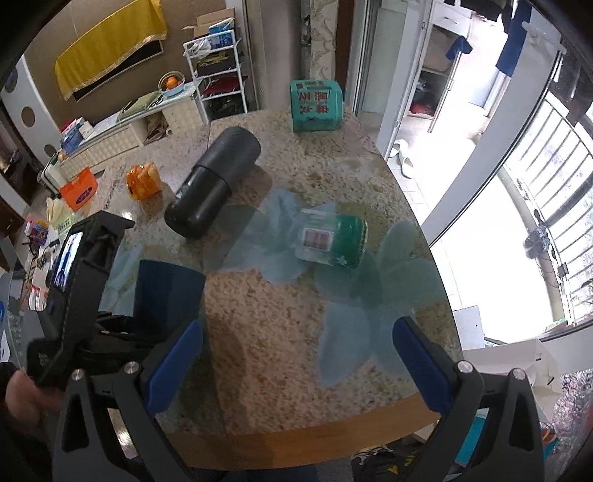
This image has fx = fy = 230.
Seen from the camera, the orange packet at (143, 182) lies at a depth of 12.2in.
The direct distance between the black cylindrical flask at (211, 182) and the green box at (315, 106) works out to 8.9in.
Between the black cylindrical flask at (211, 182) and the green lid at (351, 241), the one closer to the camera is the green lid.
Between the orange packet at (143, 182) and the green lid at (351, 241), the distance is 13.7in.
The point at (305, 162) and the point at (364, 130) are 6.6in apart.
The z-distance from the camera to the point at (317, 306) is 10.7in.
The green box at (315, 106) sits 13.3in from the camera.
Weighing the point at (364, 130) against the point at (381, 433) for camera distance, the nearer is the point at (381, 433).
